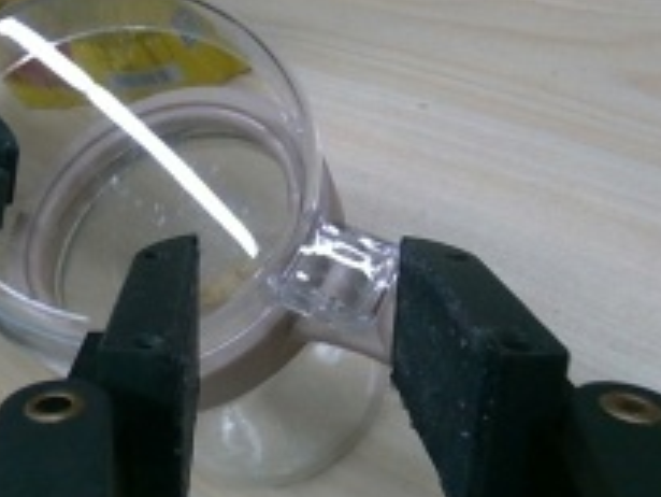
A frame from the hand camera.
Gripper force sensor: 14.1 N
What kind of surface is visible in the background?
It is a pale surface with a wood-grain look.
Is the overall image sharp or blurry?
Blurry
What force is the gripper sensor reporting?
The gripper force sensor reports 14.1 N.
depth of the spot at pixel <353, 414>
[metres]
around 0.222 metres
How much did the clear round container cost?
The photo can't tell us what the container cost.
